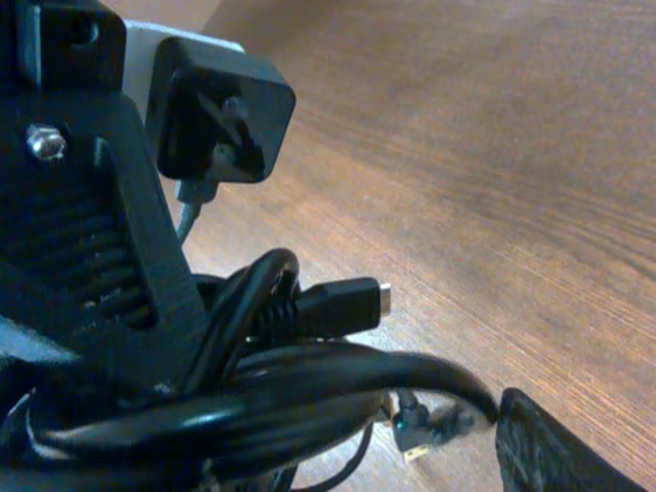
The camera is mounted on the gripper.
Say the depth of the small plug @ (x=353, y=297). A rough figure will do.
I'd say 13 centimetres.
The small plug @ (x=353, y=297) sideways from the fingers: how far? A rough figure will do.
Approximately 1 centimetre left.
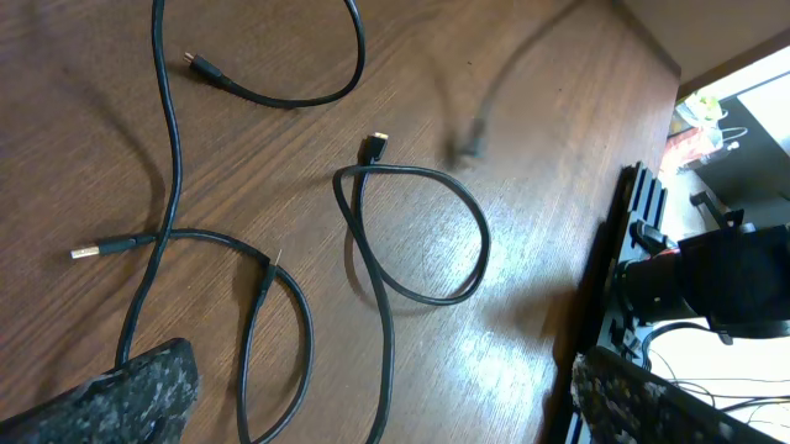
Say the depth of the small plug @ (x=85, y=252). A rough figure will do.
I'd say 24 centimetres.
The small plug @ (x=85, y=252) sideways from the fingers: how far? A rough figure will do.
Approximately 18 centimetres left.
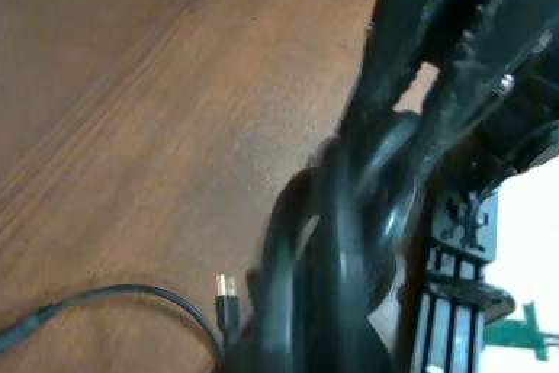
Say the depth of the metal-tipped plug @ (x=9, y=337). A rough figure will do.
I'd say 32 centimetres.
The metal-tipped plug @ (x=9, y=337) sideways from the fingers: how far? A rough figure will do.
Approximately 21 centimetres left.
